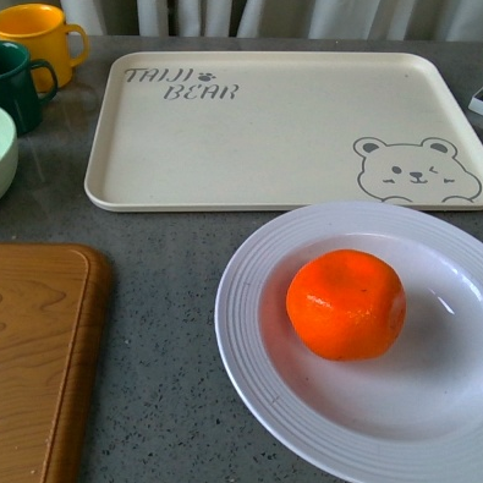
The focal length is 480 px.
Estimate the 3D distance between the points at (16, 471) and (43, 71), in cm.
40.6
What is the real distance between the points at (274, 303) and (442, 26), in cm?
57.1
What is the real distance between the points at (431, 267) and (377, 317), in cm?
10.8
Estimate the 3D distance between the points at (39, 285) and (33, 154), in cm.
22.5
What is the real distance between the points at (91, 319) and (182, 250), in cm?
9.8
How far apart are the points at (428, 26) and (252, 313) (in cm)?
58.5
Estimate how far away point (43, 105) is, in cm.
52.5
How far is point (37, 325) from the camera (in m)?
0.33
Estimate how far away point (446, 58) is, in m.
0.62
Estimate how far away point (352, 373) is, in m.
0.32
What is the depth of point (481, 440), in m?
0.27
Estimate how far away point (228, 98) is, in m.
0.54
